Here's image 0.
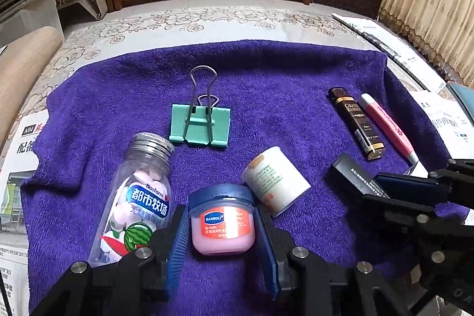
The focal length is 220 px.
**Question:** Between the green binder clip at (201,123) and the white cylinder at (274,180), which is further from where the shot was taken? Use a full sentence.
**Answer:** In terms of distance to the camera, between the white cylinder at (274,180) and the green binder clip at (201,123) the larger belongs to the green binder clip.

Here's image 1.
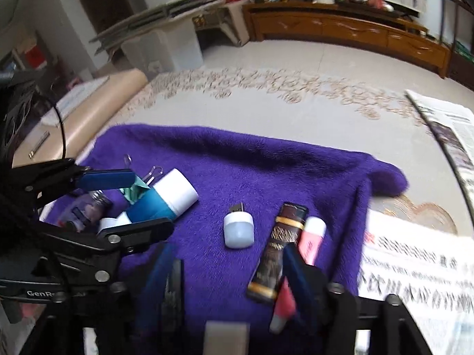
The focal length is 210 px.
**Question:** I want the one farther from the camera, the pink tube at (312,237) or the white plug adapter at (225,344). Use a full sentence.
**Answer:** Seen from the camera, of the pink tube at (312,237) and the white plug adapter at (225,344) the further one is the pink tube.

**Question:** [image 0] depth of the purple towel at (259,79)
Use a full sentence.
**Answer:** The z-distance from the camera to the purple towel at (259,79) is 7.9 inches.

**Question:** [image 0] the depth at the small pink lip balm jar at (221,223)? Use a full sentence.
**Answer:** From the lens, the small pink lip balm jar at (221,223) is about 4.2 inches away.

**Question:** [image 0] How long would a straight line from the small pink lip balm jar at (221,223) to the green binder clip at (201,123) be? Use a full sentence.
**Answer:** In the real scene, the small pink lip balm jar at (221,223) and the green binder clip at (201,123) are separated by 2.9 inches, point to point.

